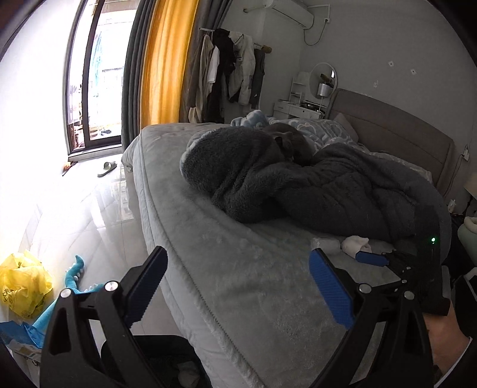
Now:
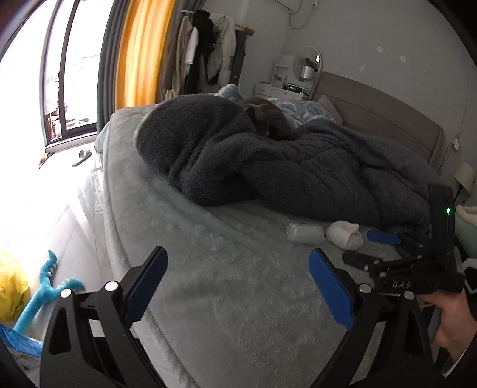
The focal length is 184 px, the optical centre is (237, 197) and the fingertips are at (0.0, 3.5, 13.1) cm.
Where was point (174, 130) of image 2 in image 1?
[220, 160]
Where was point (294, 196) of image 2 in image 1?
[316, 215]
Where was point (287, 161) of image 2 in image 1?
[311, 186]
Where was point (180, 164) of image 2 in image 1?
[225, 188]
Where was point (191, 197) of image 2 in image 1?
[234, 216]
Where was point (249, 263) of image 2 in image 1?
[283, 268]
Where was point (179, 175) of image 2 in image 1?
[223, 197]
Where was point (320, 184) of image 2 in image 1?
[337, 205]
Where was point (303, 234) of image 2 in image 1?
[324, 246]
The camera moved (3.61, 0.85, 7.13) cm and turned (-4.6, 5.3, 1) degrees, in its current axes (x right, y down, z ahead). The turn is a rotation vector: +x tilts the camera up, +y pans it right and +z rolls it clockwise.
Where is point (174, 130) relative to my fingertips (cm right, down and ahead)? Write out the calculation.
Same point in image 1: (220, 160)
Lens distortion: too large to triangulate
Depth by eye ≈ 27.9 cm
Right of the camera ≈ -10.5 cm
Down from the camera ≈ -11.2 cm
Offset = (right, down, depth) - fingertips = (-10.5, -11.2, 27.9) - (0.0, 3.5, 13.1) = (-10.5, -14.7, 14.8) cm
Between the fingers? no
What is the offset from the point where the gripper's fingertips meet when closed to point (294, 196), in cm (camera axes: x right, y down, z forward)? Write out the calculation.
Same point in image 1: (316, 215)
Lens distortion: small
With the camera's turn undone = (316, 215) rotated by (4.6, -5.3, -1) degrees = (296, 199)
Disparity in y = 199 - 196 = 3 px, too small to triangulate
Depth by eye ≈ 30.4 cm
Right of the camera ≈ 9.7 cm
Down from the camera ≈ -0.2 cm
Offset = (right, down, depth) - fingertips = (9.7, -0.2, 30.4) - (0.0, 3.5, 13.1) = (9.7, -3.7, 17.3) cm
Between the fingers? no
